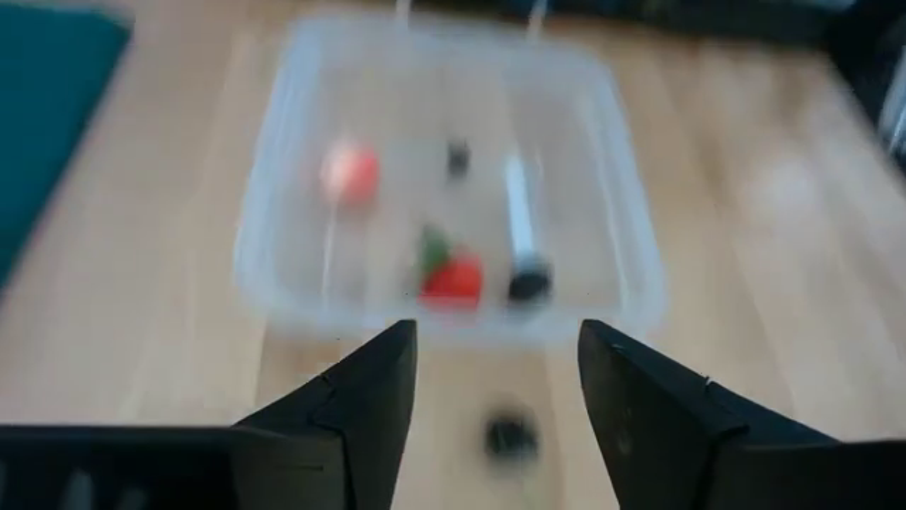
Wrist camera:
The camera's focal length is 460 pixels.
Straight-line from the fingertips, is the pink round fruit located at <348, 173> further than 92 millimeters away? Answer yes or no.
yes
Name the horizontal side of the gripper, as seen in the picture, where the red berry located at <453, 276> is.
left
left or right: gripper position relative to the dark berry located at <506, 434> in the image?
left
